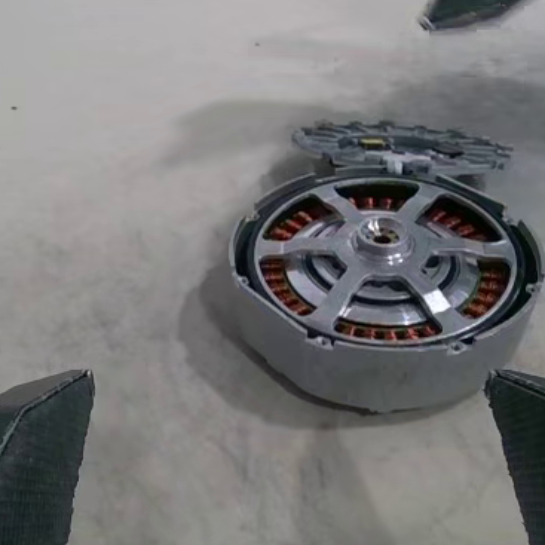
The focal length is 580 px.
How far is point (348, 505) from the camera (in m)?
0.127
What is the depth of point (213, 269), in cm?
18.8
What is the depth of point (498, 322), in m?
0.137
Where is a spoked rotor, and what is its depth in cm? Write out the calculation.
Position in the image: (386, 265)
Endpoints: (231, 247), (540, 288)
Size in pixels = sqrt((540 - 231)^2 + (288 - 247)^2) = 312 px
Real size: about 8.0 cm
Distance = focal length * real size / size in pixels = 580 * 8.0 / 312 = 14.9 cm
